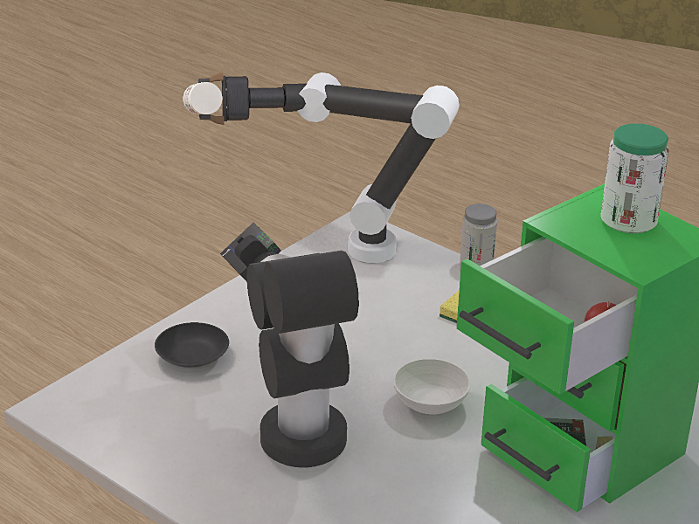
### Estimate the distance from the camera to the bottle at (203, 98). Use m. Return JSON.
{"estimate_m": 2.57}

### How far is it from the jar at (479, 234) over to the spot at pixel (482, 491)? Use m. Return JSON.
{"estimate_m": 0.62}

### Kindly provide the distance between the bowl at (191, 344) and the spot at pixel (277, 417). Use m. Return JSON.
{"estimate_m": 0.29}

### What's the distance to the jar at (479, 234) from the camera position? Use m. Return JSON.
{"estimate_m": 2.61}

### What distance separates the spot at pixel (176, 347) from the bottle at (203, 98)? Use m. Return JSON.
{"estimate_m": 0.47}

